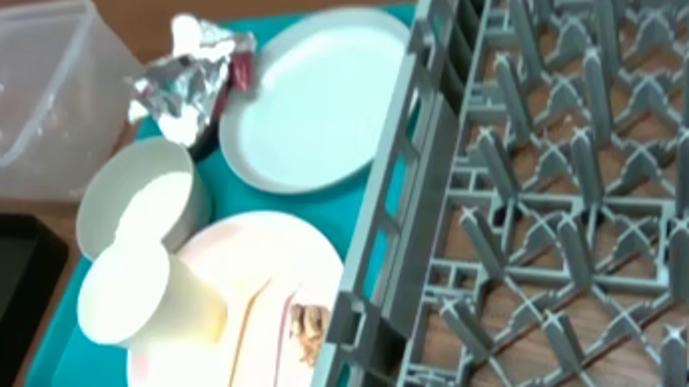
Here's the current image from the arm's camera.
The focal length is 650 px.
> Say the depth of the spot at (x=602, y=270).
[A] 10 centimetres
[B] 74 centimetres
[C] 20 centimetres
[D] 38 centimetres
D
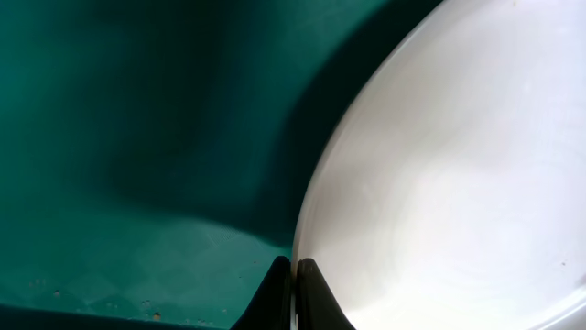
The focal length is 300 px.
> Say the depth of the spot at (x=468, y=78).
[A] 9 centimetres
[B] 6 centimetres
A
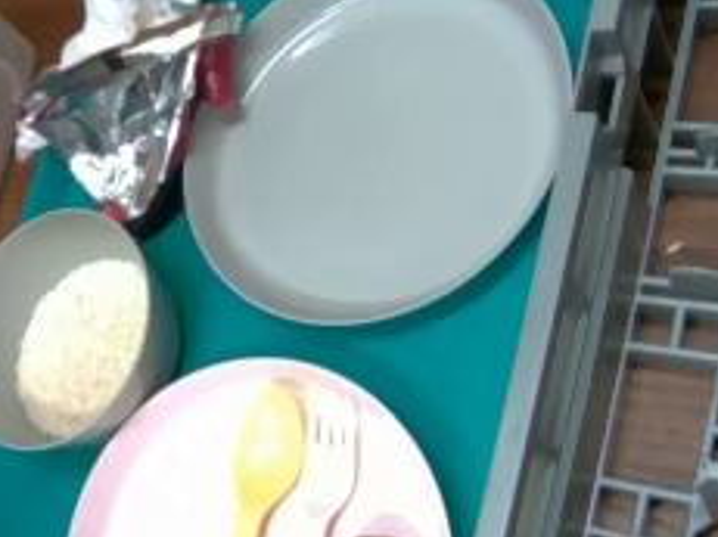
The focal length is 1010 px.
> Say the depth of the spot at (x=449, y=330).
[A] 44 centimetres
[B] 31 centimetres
A
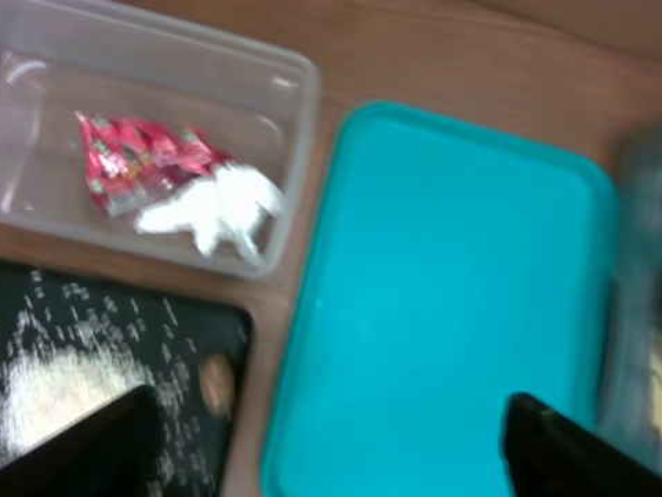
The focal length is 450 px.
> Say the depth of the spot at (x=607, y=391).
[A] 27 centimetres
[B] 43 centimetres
B
